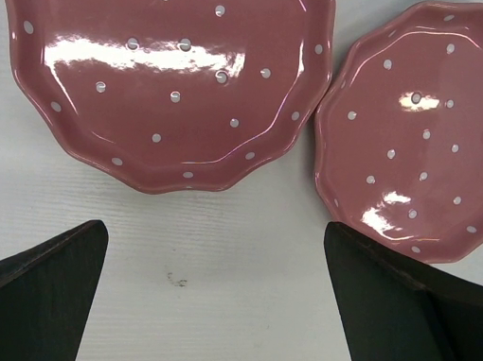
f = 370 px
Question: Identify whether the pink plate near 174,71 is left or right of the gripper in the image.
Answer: Left

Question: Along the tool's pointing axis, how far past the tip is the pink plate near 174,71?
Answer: About 12.4cm

